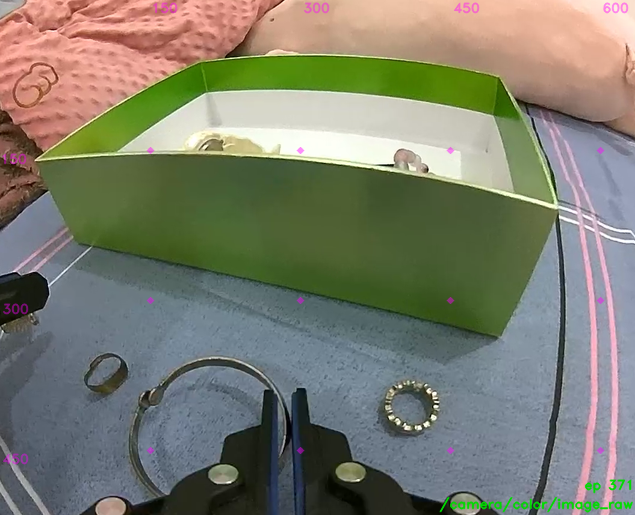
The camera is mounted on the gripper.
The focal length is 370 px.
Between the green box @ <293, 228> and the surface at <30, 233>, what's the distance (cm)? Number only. 24.9
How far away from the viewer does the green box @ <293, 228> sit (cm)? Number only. 15.5
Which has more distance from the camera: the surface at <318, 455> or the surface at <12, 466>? surface at <12, 466>
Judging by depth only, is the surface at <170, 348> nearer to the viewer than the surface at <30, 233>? yes
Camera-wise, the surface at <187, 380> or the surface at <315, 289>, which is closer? surface at <187, 380>
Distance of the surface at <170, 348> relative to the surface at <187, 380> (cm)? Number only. 2.1
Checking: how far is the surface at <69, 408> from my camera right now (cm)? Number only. 13.3
